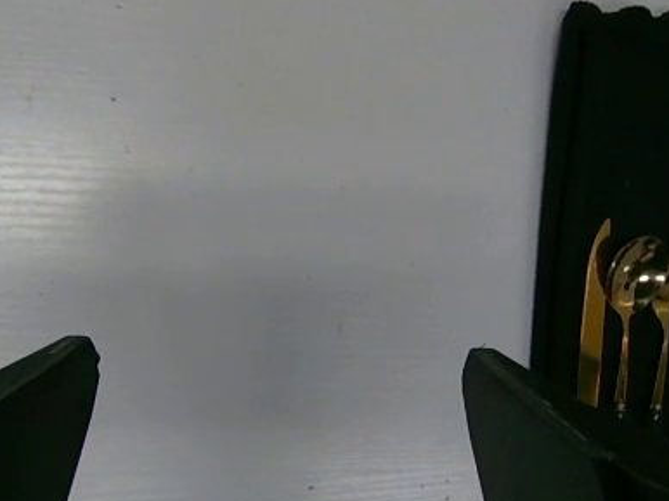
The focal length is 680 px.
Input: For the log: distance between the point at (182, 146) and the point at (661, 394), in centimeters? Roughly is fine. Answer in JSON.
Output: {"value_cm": 31}
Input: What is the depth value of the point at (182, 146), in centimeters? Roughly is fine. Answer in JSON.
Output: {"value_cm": 33}
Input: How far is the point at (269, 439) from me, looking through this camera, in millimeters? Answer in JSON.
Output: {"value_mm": 348}
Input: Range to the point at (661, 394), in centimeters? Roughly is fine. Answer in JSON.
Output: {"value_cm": 41}
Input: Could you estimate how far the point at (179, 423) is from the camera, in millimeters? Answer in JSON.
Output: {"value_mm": 333}
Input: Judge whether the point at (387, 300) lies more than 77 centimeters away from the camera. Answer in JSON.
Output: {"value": false}
